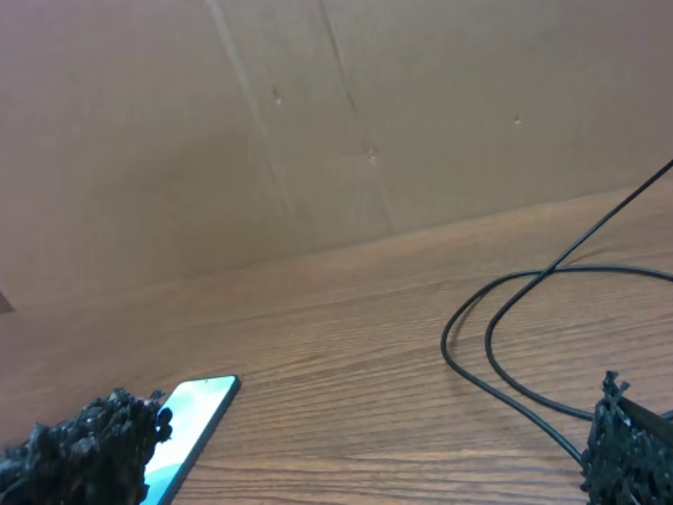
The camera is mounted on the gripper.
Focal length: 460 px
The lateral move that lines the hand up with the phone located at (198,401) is 17.2cm left.
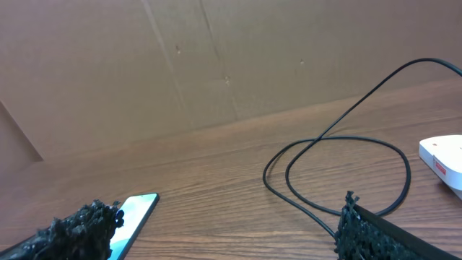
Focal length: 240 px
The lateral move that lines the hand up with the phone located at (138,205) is 17.1cm left.
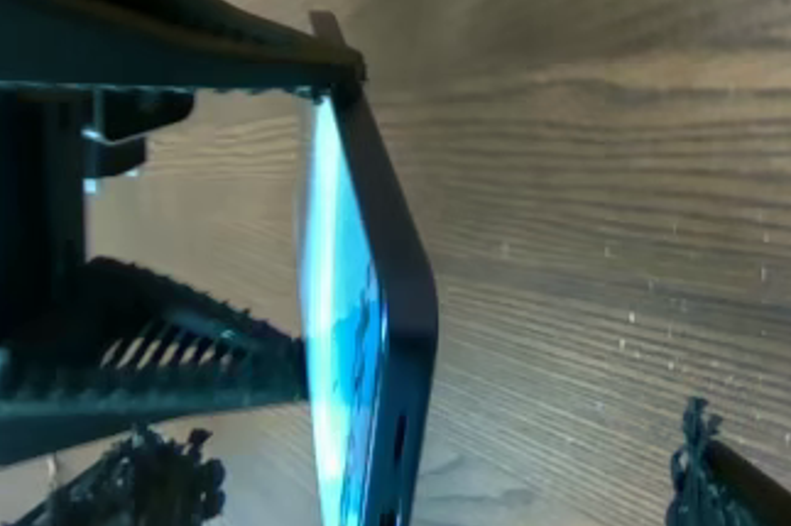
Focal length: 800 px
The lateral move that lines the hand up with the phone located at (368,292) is 1.0cm left.
